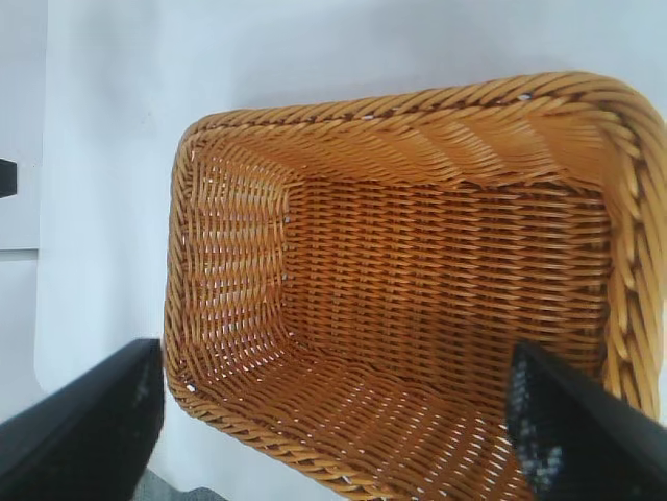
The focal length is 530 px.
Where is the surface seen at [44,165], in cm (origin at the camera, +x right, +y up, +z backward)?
(-36.0, 9.0, -66.4)

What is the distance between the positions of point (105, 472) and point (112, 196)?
0.511 m

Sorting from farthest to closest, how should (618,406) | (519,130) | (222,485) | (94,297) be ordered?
(94,297), (222,485), (519,130), (618,406)

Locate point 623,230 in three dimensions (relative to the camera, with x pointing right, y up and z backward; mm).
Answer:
(93, 3, -175)

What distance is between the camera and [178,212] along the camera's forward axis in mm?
348

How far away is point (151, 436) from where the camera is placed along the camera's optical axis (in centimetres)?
11.4

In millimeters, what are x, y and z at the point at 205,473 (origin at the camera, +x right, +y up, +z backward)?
(-113, -201, -463)

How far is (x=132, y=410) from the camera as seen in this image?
103 millimetres

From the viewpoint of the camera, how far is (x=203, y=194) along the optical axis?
0.356 m

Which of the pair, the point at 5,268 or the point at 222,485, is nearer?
the point at 222,485

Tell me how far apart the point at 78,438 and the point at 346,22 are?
0.335 meters

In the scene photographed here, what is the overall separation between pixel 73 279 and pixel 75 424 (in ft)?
1.929

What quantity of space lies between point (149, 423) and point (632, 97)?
17.0 centimetres

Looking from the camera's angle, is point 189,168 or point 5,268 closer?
point 189,168

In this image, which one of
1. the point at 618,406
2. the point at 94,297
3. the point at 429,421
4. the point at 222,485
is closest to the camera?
the point at 618,406

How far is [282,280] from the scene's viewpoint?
15.50 inches

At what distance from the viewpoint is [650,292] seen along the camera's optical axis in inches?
6.61

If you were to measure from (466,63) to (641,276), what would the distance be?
180 mm

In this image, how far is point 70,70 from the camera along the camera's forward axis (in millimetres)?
624

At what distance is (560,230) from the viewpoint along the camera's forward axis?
0.882ft

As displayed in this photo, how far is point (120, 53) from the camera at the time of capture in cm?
55.4

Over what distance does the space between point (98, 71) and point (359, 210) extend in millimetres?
393

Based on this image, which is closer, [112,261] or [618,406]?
[618,406]
